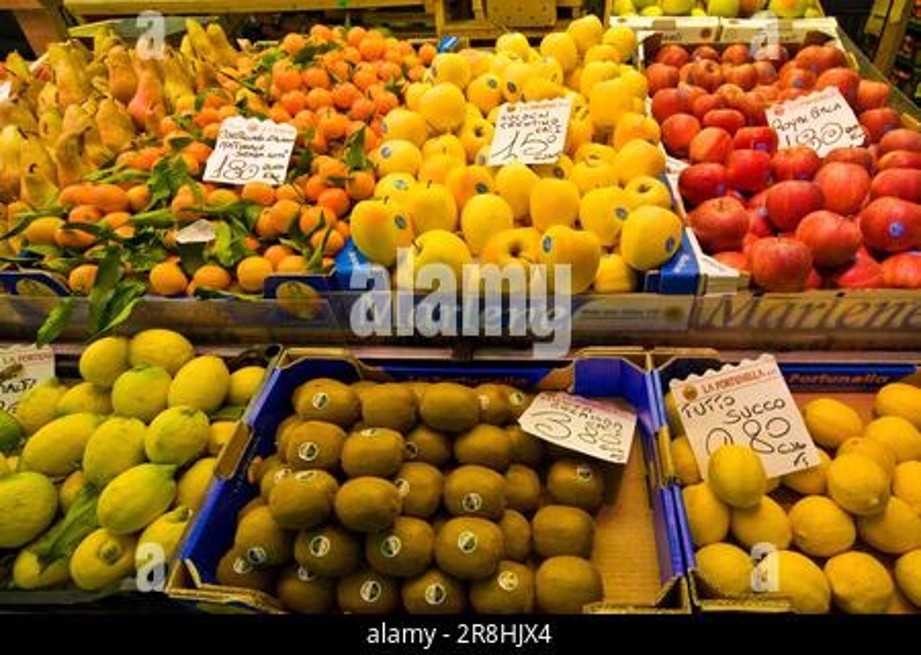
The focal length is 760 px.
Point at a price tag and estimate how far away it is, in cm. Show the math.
Position in the image: (746, 416)
Endpoints: (672, 381), (817, 453)
Span in pixels = sqrt((817 - 672)**2 + (453 - 381)**2) = 162 px
True span ~ 16.2 cm
Distance from the camera = focal length * true span / span in pixels = 760 * 16.2 / 162 = 76.0 cm
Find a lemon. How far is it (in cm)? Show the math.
Position in the image: (795, 580)
Endpoints: (762, 559), (829, 604)
Span in pixels = sqrt((829 - 762)**2 + (604 - 559)**2) = 81 px
True span ~ 6.9 cm
Distance from the camera = focal length * true span / span in pixels = 760 * 6.9 / 81 = 64.7 cm
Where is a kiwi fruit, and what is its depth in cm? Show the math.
Position in the image: (567, 584)
Endpoints: (535, 588), (600, 580)
Span in pixels = sqrt((600 - 535)**2 + (588 - 580)**2) = 65 px
True span ~ 5.6 cm
Distance from the camera = focal length * true span / span in pixels = 760 * 5.6 / 65 = 65.5 cm
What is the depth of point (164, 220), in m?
0.968
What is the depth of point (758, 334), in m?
0.859
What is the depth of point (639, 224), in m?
0.821
